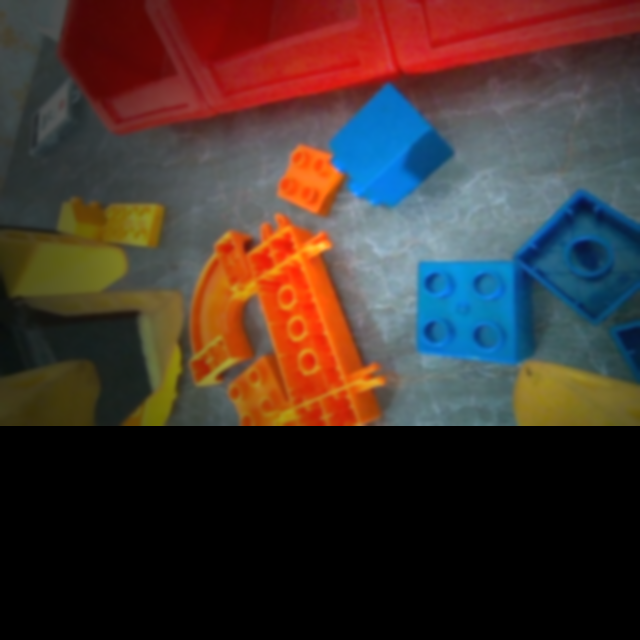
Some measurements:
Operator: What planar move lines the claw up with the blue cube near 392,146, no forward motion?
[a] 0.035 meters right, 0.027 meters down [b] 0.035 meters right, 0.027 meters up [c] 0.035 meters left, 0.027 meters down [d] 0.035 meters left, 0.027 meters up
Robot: b
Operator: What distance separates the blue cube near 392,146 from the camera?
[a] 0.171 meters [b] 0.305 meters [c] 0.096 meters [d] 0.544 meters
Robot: a
